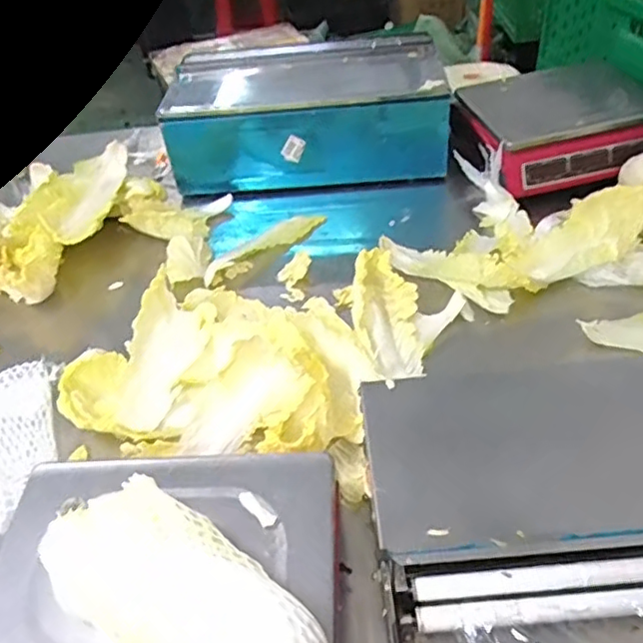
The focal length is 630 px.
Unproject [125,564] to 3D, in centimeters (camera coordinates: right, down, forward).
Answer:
(-15.2, 18.8, 48.5)

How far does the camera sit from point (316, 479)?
57.5 centimetres

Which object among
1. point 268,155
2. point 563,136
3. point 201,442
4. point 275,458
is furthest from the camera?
point 268,155

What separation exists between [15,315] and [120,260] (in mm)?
180

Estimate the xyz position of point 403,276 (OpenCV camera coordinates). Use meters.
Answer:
(0.119, -0.066, 0.906)

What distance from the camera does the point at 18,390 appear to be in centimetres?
75.1

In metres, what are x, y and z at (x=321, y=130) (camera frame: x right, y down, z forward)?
(0.001, -0.329, 1.081)

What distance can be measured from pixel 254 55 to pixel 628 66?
2.140 feet

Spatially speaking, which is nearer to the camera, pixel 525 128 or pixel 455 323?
pixel 455 323

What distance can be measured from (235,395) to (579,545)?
384 millimetres

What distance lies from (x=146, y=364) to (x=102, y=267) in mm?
313

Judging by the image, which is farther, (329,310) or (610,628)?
(329,310)

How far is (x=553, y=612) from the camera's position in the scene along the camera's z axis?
42.4 centimetres

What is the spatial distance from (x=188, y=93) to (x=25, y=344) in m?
0.55

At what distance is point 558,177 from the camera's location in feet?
3.20

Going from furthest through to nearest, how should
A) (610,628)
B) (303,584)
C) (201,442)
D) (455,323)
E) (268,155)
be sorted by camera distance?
(268,155) > (455,323) > (201,442) > (303,584) > (610,628)

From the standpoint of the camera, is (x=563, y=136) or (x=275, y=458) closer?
(x=275, y=458)

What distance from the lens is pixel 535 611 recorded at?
0.43 metres

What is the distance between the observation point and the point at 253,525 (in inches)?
21.54

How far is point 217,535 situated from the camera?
49.7 cm

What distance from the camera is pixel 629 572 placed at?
44.6 cm

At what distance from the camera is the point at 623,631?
0.41 metres

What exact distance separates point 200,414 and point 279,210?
0.48 metres
